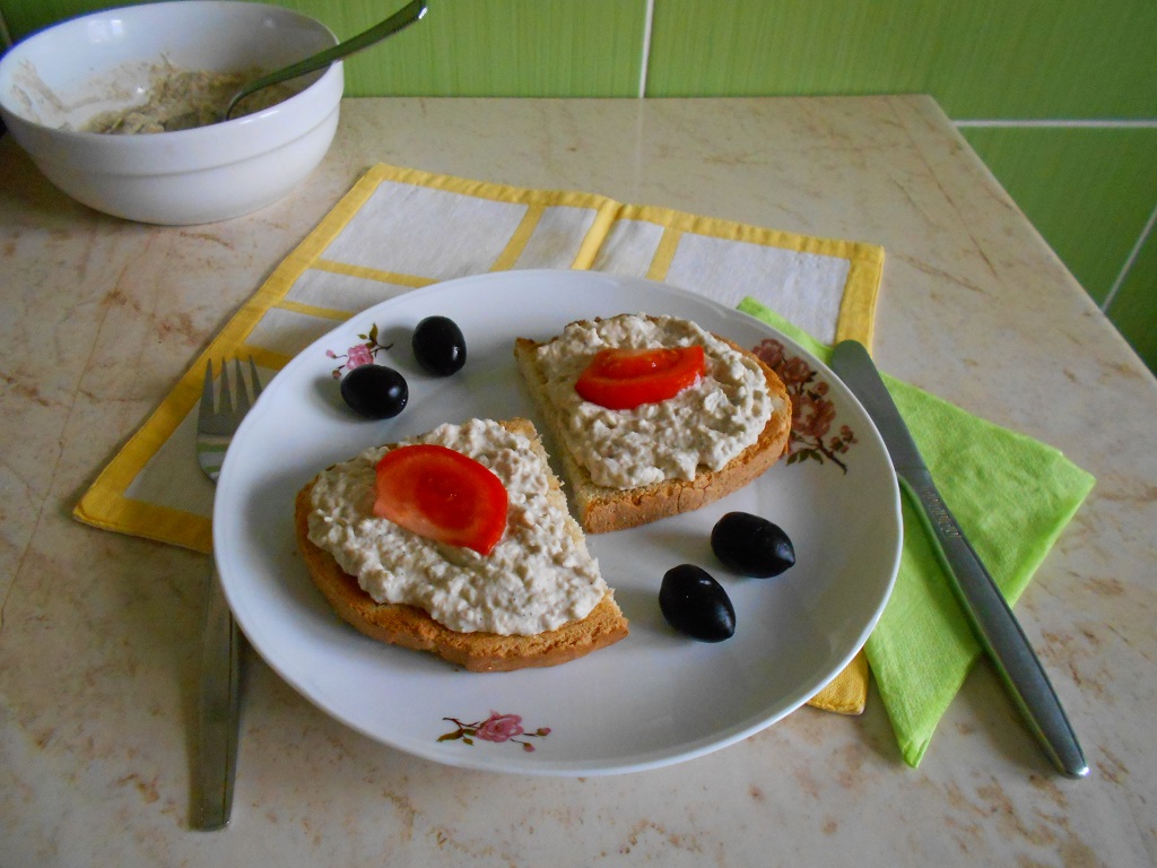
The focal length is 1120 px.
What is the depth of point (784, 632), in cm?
37.5
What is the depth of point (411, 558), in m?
0.367
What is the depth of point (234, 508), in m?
0.389
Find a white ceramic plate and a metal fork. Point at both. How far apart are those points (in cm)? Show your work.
White ceramic plate: pixel (607, 683), depth ≈ 36.0 cm
Metal fork: pixel (220, 618), depth ≈ 37.0 cm
Difference in the image plane ≈ 12.9 cm
Depth difference = 37.0 - 36.0 = 1.0 cm
Distance = √(difference in the image plane² + depth difference²) = √(12.9² + 1.0²) = 12.9 cm
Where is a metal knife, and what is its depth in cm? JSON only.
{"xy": [966, 566], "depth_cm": 39.1}
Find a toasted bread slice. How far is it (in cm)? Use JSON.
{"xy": [443, 636], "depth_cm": 35.6}
